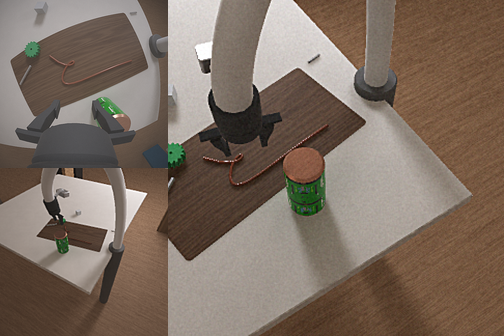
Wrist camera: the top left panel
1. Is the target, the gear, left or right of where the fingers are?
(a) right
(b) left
b
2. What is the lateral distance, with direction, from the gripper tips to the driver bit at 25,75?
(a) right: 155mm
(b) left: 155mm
b
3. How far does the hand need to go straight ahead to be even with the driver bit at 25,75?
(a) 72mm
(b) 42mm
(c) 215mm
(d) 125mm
d
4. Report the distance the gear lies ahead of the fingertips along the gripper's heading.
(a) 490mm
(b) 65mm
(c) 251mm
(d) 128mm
d
